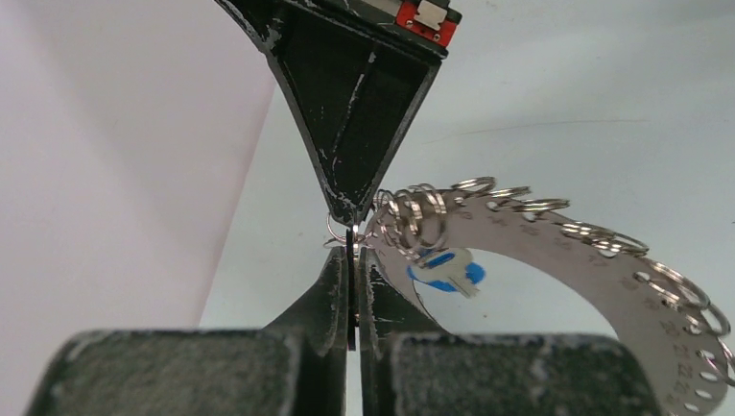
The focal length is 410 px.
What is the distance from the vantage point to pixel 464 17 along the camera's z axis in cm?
53.1

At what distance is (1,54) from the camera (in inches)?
19.63

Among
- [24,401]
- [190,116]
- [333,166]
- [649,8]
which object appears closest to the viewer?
[333,166]

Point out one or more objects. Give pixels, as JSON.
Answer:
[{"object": "keyring", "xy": [576, 259]}, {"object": "blue-headed key", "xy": [443, 269]}]

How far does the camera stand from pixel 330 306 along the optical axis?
0.090 metres

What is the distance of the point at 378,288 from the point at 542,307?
315 mm

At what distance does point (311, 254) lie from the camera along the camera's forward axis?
1.909 feet

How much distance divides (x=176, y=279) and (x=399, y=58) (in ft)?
2.118

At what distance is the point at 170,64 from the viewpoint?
0.648 metres

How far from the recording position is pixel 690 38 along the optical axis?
1.174ft

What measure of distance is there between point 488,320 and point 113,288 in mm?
541

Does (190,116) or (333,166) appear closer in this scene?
(333,166)

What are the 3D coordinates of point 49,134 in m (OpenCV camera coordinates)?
(-0.425, -0.099, 0.539)

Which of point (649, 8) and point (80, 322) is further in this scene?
point (80, 322)

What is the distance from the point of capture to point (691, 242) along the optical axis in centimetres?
31.6

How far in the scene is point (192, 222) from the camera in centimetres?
69.3

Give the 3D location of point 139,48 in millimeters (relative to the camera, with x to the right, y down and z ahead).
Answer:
(-346, -241, 613)

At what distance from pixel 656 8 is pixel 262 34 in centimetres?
40.4
